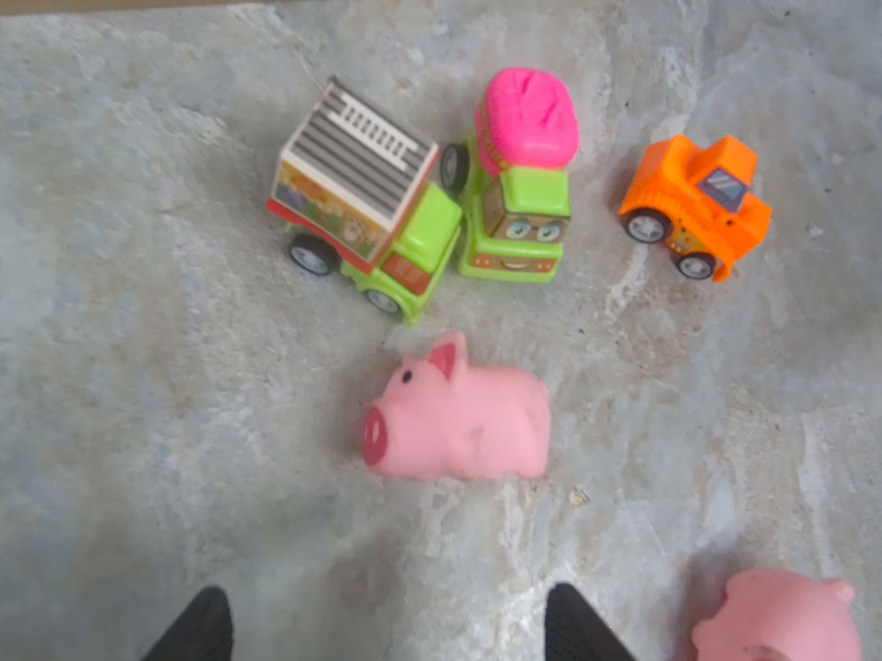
Side offset from my fingertips to the orange car? Measure in metres. Roughly is fine. 0.10 m right
Robot, how far are your fingertips from the small pink pig @ column 459, row 419? Measure in metres. Roughly is fine. 0.04 m
Tool tip moves 0.2 m along its heading. Still short of the orange car afterwards? Answer yes or no. No
In the tool frame, what's the up-or-down component of the offset to the orange car from the tool axis? Measure in metres. Roughly is fine. 0.04 m up
